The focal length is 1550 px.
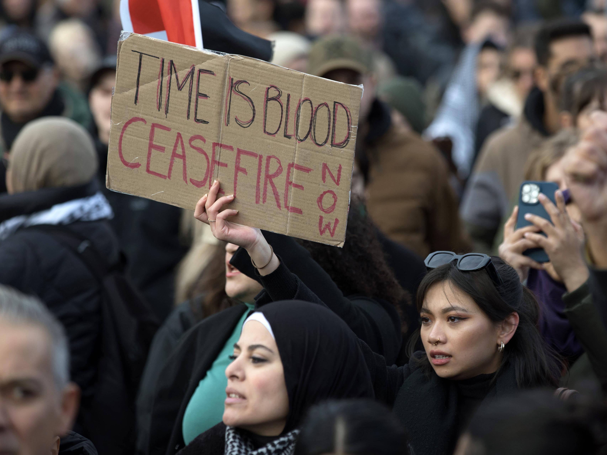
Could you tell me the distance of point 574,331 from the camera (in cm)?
612

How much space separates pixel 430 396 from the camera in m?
5.52

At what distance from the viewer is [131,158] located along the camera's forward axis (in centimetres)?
525

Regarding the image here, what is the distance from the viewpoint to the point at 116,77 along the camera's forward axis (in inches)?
207

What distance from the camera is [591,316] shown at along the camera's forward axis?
5.99 metres

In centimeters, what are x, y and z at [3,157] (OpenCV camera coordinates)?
(-202, -47, 1038)

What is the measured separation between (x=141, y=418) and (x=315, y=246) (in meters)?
1.45

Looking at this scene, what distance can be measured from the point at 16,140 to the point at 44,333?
5.33 metres

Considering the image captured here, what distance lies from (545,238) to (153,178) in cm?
197

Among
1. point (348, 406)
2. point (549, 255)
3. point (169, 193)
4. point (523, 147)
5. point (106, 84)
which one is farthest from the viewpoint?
point (106, 84)

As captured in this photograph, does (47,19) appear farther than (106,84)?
Yes

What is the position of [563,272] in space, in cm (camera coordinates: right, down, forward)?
(108, 19, 642)

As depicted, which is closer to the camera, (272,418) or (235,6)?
(272,418)

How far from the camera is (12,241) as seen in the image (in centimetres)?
759

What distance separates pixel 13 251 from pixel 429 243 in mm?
3435

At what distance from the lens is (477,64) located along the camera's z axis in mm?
15982

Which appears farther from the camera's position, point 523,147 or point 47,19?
point 47,19

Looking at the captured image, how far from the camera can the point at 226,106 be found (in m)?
5.30

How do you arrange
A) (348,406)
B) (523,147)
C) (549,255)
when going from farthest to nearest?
(523,147), (549,255), (348,406)

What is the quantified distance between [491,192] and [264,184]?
17.7 ft

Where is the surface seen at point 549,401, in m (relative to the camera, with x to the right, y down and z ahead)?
(0.56, 0.39, 3.50)

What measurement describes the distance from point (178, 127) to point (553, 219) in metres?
1.91

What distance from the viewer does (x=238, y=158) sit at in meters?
5.30
